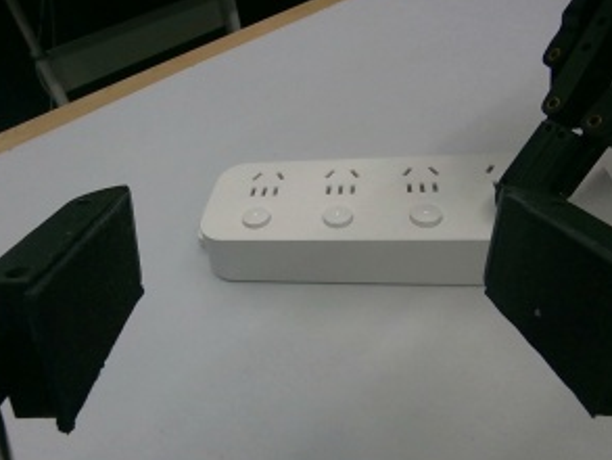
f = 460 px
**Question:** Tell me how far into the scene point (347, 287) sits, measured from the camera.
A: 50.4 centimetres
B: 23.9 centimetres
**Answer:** B

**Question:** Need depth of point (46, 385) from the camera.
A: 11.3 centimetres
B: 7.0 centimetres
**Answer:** B

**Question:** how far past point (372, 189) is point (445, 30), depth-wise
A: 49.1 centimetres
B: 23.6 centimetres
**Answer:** B

